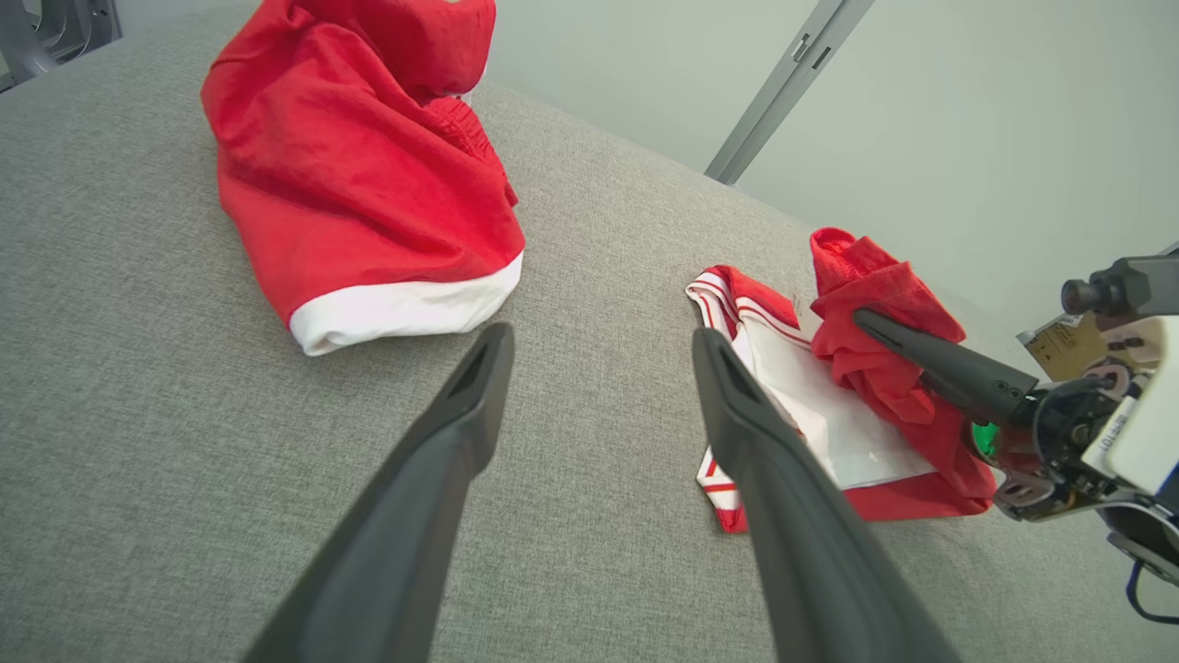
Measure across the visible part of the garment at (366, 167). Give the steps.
Actual span ≈ 12.1 cm
Edge pixels: (219, 186), (494, 152)
Span in pixels = √((494 - 219)² + (186 - 152)²) = 277 px
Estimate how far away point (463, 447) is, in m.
0.080
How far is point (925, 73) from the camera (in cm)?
61.7
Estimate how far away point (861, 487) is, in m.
0.260
